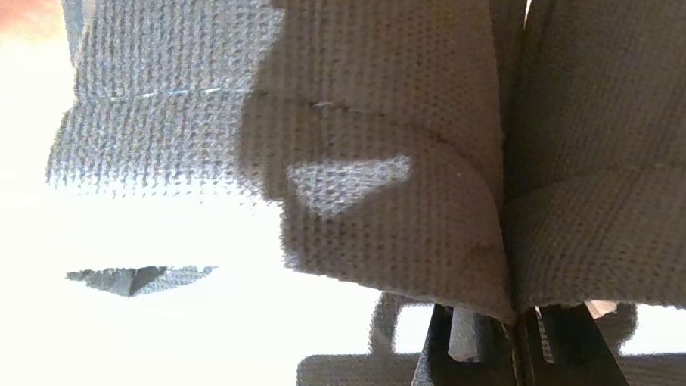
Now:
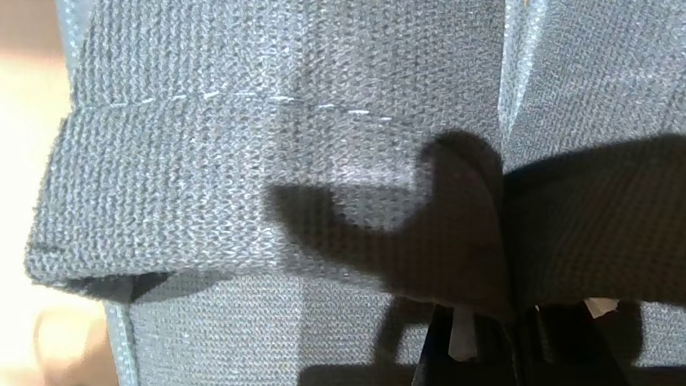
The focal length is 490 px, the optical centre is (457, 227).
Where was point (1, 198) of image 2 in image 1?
out of view
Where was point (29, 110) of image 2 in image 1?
out of view
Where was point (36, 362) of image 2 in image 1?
out of view
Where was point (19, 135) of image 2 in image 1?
out of view
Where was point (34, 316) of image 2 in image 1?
out of view
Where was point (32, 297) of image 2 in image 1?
out of view
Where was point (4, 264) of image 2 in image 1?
out of view
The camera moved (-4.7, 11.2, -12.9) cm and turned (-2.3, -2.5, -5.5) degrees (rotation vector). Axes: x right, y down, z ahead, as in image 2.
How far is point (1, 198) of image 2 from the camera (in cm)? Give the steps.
Match in image 1: out of view, so can't triangulate
Depth ≈ 61.2 cm
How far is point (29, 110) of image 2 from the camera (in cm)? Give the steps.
Match in image 1: out of view, so can't triangulate
Depth ≈ 58.5 cm
